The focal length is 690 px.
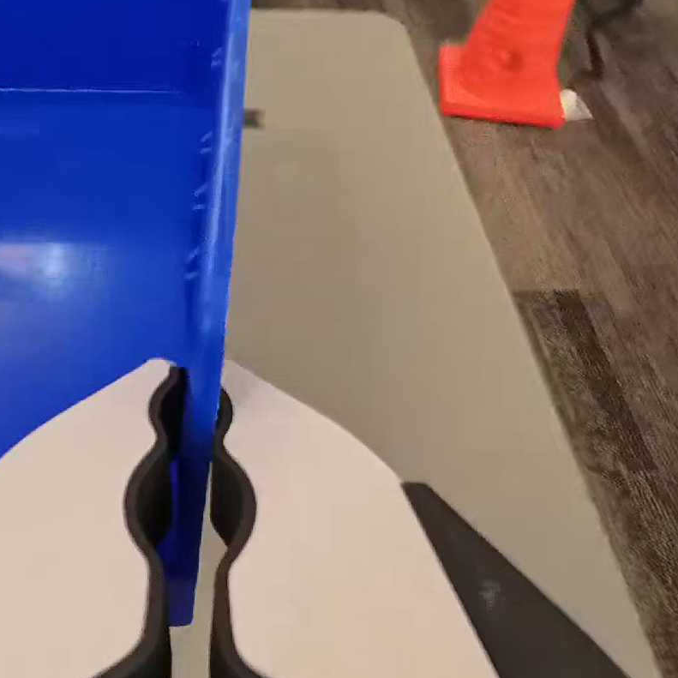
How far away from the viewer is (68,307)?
0.236 metres

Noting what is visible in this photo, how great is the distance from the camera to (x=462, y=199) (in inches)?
19.38

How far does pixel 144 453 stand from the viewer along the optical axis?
0.094 meters

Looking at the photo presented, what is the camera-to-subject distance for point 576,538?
13.00 inches

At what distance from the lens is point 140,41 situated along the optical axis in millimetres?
325

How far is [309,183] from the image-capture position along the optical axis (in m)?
0.479

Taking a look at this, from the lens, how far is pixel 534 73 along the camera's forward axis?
1.896 meters

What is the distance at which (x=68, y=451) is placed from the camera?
92 millimetres
